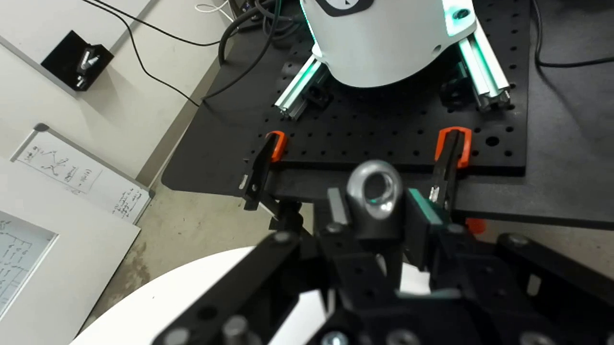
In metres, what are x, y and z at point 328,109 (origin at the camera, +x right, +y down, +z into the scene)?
(0.027, -0.076, 0.429)

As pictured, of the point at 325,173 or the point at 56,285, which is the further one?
the point at 56,285

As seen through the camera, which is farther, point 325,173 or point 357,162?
point 325,173

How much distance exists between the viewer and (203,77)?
188.9 cm

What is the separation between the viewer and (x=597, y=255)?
900mm

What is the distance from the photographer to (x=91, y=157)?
57.89 inches

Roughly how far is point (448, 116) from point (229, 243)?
1.201 m

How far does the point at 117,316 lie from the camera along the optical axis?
50.1 cm

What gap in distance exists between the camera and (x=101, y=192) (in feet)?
4.997

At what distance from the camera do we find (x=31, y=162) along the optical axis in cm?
130.5

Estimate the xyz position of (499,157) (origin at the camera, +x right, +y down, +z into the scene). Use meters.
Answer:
(0.167, -0.013, 0.305)

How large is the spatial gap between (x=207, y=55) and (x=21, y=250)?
1216 mm

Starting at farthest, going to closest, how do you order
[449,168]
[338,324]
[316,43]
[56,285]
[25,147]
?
[56,285], [25,147], [316,43], [449,168], [338,324]

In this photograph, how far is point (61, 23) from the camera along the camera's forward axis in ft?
4.339

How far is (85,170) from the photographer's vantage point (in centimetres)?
145.5

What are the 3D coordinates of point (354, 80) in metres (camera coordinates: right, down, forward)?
(0.053, -0.100, 0.383)

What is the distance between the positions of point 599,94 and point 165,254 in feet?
5.057

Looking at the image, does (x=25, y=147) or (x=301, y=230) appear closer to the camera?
(x=301, y=230)

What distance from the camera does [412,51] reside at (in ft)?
1.135

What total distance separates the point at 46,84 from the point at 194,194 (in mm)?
703

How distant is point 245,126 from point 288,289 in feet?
1.331

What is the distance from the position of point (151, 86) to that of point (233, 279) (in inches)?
69.84

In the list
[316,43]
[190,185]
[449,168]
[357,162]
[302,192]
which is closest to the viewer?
[449,168]
